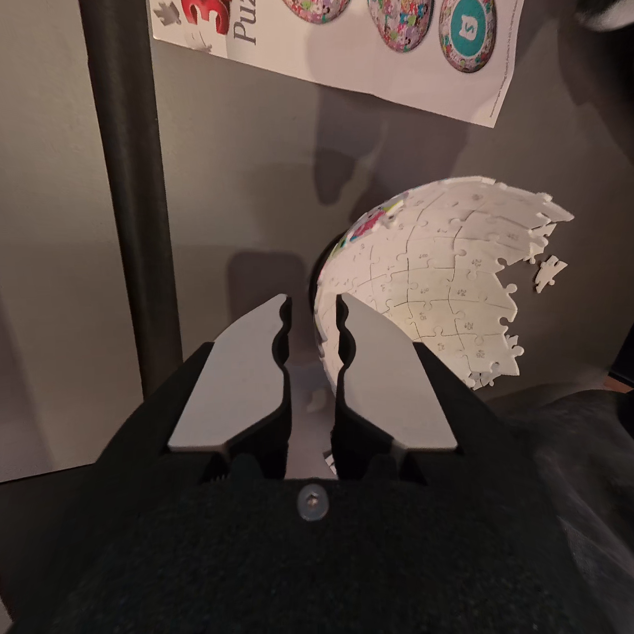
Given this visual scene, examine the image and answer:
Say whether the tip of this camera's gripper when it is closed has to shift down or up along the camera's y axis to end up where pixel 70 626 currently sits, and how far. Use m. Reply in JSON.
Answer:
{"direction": "down", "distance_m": 0.052}

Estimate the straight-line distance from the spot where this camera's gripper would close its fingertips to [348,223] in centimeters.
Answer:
6.5

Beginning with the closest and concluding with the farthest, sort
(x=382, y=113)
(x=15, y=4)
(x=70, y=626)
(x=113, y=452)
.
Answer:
(x=70, y=626)
(x=113, y=452)
(x=15, y=4)
(x=382, y=113)

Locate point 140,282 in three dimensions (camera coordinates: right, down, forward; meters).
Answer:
(-0.095, -0.019, 0.143)

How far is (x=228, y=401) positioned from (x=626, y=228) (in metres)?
0.440

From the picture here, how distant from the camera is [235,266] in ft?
0.520

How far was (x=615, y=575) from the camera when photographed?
0.543 feet

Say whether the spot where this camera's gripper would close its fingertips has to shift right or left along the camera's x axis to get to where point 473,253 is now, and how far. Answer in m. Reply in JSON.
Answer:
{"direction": "right", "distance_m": 0.093}

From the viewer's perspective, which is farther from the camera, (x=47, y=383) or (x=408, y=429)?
(x=47, y=383)

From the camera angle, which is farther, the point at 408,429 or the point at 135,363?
the point at 135,363

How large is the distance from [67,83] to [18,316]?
0.350 ft

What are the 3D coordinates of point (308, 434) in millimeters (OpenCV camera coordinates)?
(-7, 99, 224)

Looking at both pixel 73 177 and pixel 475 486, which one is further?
pixel 73 177

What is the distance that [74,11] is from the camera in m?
0.104

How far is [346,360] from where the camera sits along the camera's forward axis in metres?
0.100

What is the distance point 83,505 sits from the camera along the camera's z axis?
0.170ft

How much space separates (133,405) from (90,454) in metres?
0.040

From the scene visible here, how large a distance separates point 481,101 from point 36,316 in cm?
29.2

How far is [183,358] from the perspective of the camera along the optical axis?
0.165 meters

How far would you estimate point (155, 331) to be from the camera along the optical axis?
6.06 inches

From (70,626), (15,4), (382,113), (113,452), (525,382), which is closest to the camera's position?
(70,626)

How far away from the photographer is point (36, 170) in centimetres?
11.5

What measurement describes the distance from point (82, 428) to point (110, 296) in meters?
0.084

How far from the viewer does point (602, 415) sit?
0.840 ft

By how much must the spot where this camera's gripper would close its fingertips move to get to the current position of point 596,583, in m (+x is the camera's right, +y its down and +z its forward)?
(0.176, 0.176, 0.023)

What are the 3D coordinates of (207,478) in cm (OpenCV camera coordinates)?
(-2.4, 3.5, 5.8)
